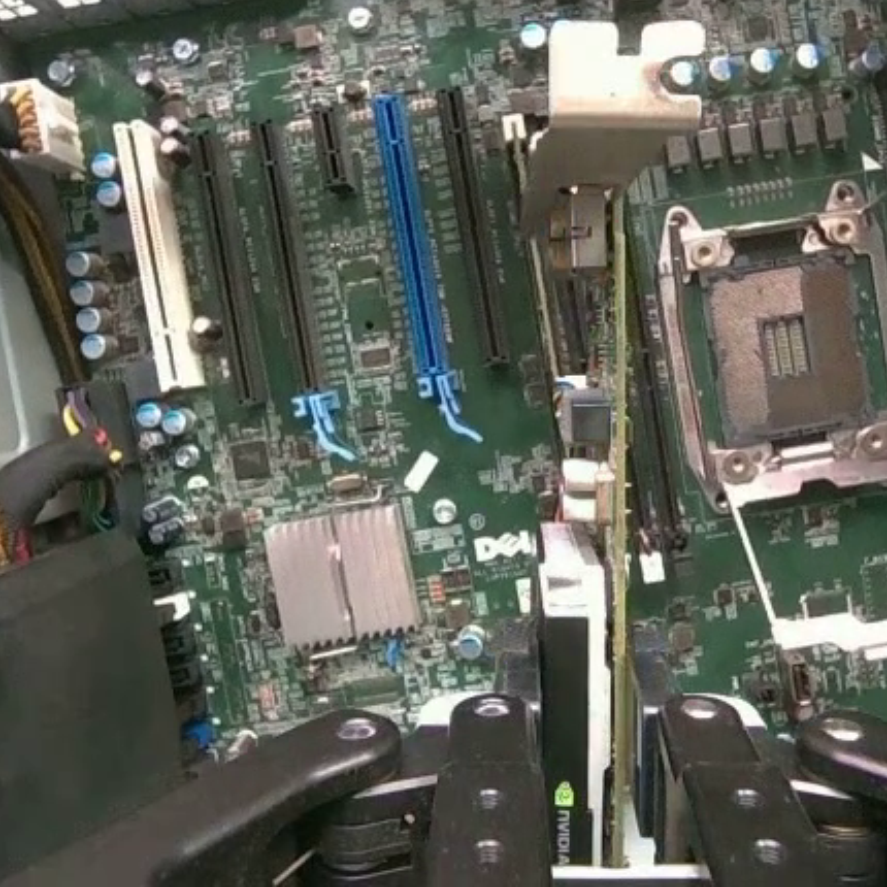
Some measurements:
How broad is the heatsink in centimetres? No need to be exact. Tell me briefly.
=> 4cm, roughly.
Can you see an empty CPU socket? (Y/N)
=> Y
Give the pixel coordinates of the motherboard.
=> [351, 308]
